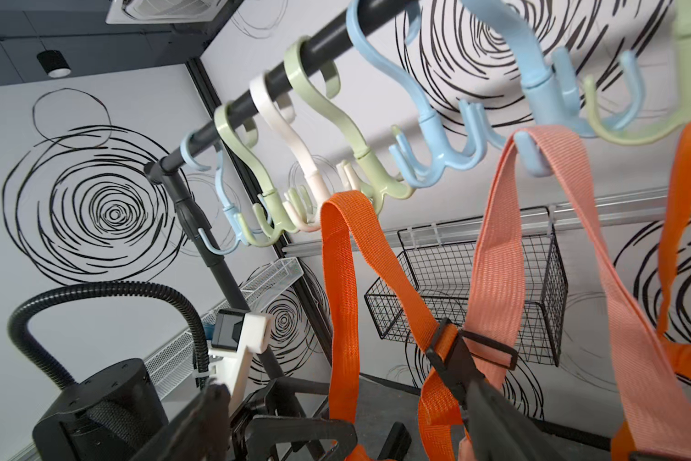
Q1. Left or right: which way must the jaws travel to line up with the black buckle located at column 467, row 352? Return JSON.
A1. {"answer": "right"}

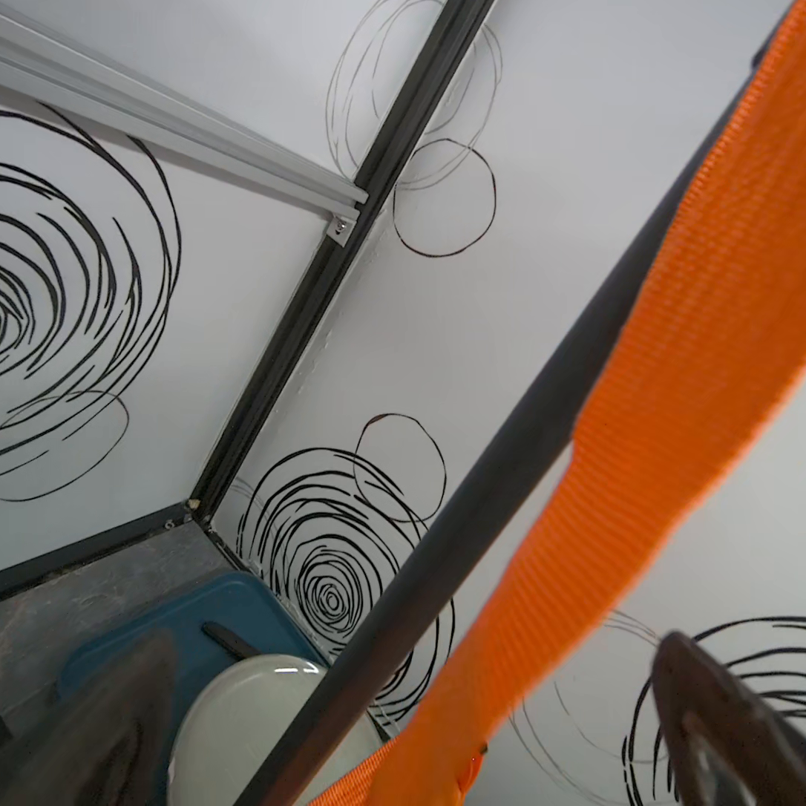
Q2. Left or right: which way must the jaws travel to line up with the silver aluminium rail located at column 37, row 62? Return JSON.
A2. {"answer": "left"}

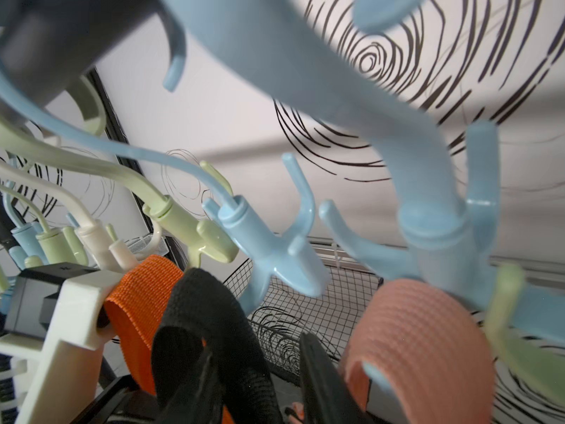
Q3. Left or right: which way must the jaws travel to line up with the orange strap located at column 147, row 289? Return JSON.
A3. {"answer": "left"}

